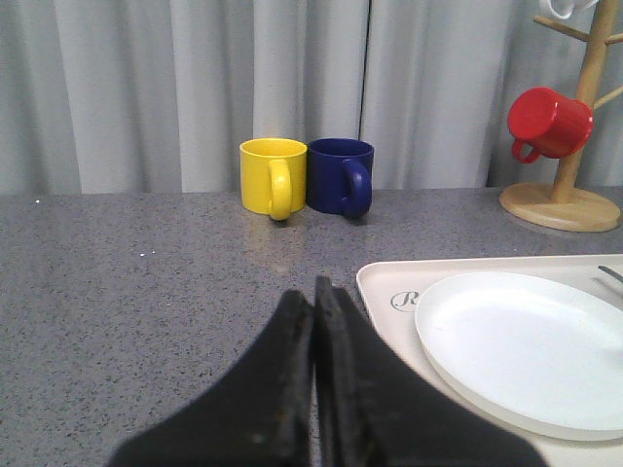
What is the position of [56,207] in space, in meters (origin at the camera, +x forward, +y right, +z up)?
(0.631, -0.335, 0.005)

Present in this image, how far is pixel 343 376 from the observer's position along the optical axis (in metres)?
0.08

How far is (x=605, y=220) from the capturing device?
60.5 cm

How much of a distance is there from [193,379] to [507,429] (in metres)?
0.22

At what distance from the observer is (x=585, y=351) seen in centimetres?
38.7

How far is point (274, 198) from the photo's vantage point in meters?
0.57

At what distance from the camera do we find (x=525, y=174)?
745 mm

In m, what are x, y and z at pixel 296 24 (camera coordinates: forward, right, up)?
(0.620, -0.021, 0.242)

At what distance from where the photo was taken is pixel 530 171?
0.74 m

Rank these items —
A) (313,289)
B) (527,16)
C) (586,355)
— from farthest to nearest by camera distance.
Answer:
(527,16), (313,289), (586,355)

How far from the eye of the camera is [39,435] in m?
0.30

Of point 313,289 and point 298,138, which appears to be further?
point 298,138

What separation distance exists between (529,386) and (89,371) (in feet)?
1.06

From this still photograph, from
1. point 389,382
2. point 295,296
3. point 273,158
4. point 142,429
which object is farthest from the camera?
point 273,158

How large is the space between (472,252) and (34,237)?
0.50 m

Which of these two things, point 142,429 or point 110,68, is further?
point 110,68

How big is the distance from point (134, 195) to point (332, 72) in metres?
0.33

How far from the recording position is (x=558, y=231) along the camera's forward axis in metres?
0.60

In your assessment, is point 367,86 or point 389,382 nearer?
point 389,382

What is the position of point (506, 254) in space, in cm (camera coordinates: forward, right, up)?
(53.9, 21.8, -4.8)

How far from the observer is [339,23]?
2.038ft

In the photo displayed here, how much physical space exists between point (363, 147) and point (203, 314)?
1.103 ft

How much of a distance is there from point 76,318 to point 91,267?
0.300 feet
